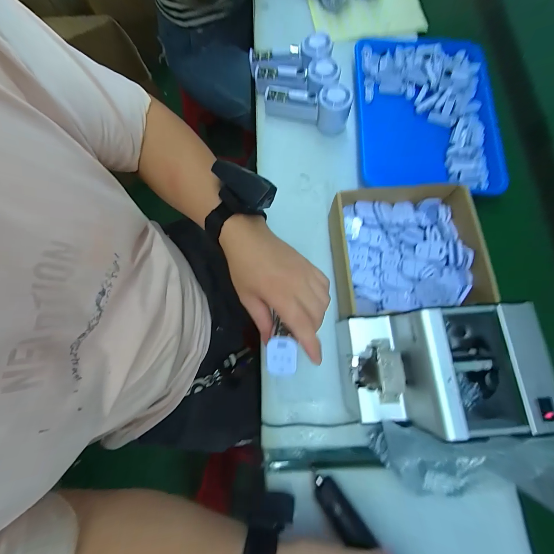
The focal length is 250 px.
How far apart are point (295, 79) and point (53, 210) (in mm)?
454

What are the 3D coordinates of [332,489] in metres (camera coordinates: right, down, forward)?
(0.072, 0.273, 0.324)

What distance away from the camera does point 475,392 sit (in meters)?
0.304

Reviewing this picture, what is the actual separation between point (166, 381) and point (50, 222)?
0.249 metres

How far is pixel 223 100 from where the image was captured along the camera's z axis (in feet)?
2.566

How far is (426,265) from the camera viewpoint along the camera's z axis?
38.5 centimetres

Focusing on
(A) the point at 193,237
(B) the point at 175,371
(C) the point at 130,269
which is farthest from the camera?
(A) the point at 193,237

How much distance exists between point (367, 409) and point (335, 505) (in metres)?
0.128

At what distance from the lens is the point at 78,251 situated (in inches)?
8.29

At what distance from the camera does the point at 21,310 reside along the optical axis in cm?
17.9

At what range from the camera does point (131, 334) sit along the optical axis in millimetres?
282

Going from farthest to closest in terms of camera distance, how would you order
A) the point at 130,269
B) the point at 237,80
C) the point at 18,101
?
the point at 237,80 > the point at 130,269 > the point at 18,101

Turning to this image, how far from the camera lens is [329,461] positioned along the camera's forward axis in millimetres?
358

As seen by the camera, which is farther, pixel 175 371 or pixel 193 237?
pixel 193 237

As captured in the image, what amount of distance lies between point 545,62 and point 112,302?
173.1 cm

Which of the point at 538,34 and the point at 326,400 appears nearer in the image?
the point at 326,400

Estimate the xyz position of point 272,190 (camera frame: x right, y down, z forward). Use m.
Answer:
(-0.005, -0.092, 0.270)

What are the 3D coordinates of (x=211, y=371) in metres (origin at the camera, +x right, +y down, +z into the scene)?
(-0.118, 0.172, 0.457)

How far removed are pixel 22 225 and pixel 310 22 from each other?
699mm

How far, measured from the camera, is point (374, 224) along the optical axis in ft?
1.296

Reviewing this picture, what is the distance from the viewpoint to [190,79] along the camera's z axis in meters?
0.770

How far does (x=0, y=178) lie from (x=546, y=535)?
117.8 centimetres

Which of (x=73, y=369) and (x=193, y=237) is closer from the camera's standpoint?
(x=73, y=369)
